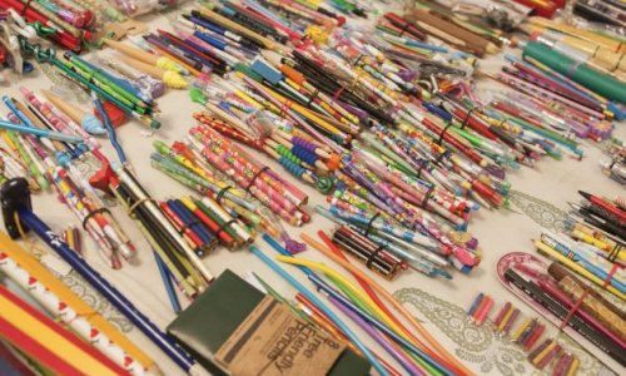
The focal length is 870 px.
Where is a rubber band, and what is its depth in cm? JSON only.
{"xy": [574, 308], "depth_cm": 82.1}
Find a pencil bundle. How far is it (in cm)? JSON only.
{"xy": [268, 137], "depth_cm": 95.6}
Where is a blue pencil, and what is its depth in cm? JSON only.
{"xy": [168, 283], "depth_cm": 80.2}
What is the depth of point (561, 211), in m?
0.955
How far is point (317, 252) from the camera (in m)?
0.861
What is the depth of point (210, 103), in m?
0.993
